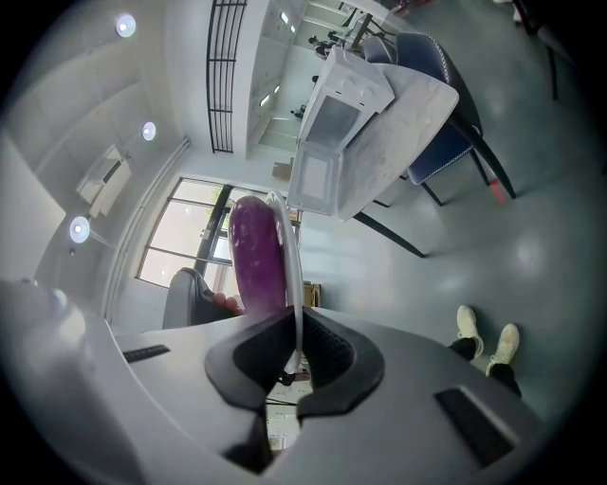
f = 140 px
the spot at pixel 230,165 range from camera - 430.9 centimeters
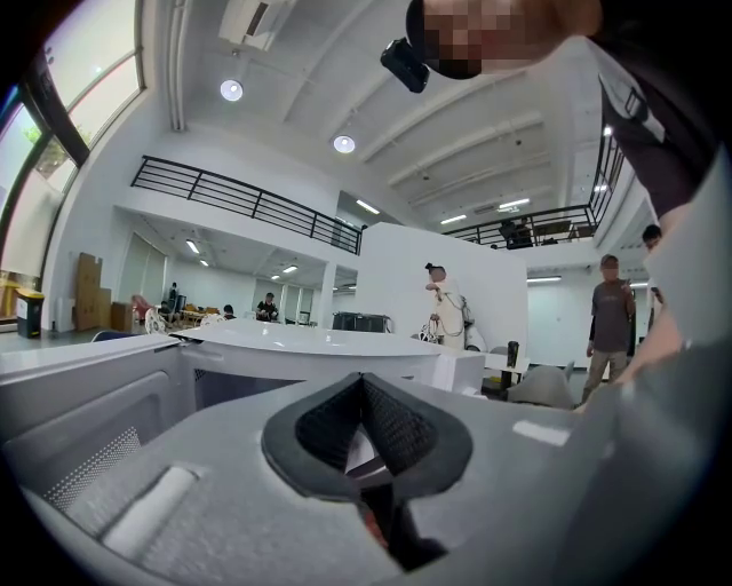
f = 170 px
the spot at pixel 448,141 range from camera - 372.4 centimeters
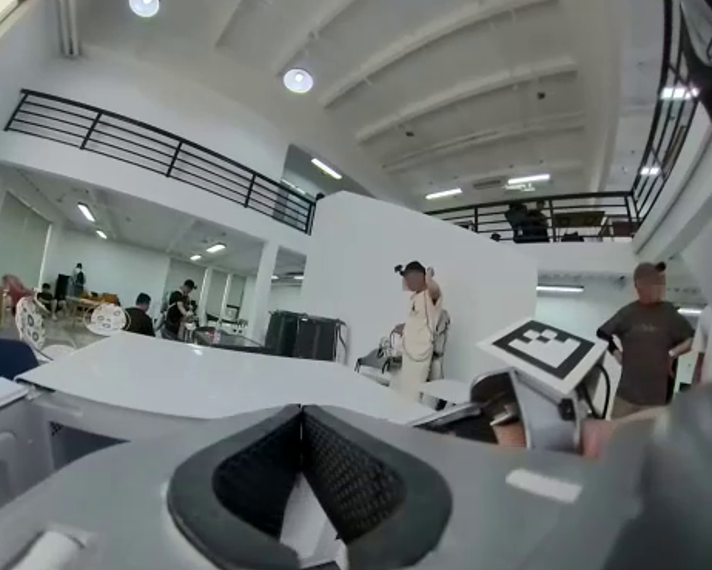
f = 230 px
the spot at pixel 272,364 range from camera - 37.6 centimeters
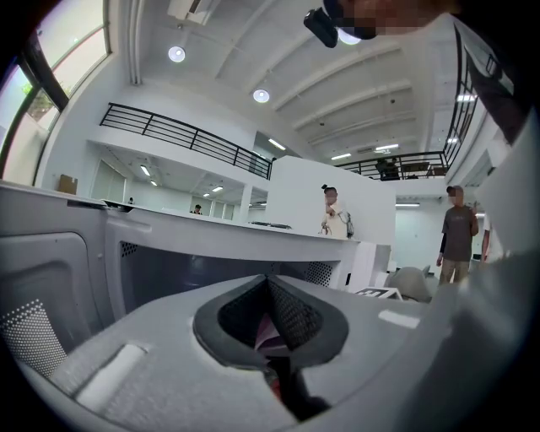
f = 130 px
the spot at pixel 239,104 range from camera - 394.2 centimeters
